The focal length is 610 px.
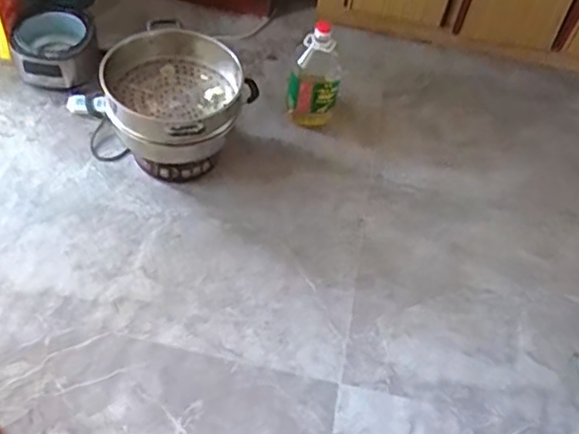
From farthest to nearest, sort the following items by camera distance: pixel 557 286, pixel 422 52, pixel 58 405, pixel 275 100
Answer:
pixel 422 52 → pixel 275 100 → pixel 557 286 → pixel 58 405

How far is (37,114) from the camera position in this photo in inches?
73.41

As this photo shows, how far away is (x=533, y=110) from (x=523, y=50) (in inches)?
10.38

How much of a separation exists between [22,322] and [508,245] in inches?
52.47

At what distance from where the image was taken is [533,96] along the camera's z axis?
2.070 m

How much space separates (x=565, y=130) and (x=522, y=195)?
0.982 ft

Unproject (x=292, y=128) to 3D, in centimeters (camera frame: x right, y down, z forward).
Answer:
(1.1, -28.2, 194.1)

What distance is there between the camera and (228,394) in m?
1.435

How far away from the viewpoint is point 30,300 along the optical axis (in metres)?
1.511

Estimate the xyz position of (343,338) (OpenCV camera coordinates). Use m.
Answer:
(0.138, 0.309, 1.543)

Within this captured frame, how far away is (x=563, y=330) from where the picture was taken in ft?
5.344

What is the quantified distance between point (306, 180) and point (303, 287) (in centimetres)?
35.9

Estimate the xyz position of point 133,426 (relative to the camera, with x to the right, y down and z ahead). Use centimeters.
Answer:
(-35.1, 47.3, 137.2)

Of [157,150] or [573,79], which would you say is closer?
[157,150]

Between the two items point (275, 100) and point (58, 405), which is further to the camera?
point (275, 100)

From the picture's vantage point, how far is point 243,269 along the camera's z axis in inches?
65.33

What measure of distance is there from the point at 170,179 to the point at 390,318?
2.400 feet

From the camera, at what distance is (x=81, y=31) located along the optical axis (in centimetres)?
183.6

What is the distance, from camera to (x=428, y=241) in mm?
1746

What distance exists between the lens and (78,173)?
1753 millimetres

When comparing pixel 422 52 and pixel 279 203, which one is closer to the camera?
pixel 279 203

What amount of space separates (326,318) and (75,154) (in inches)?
34.58

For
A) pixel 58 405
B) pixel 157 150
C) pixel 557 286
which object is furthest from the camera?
pixel 557 286
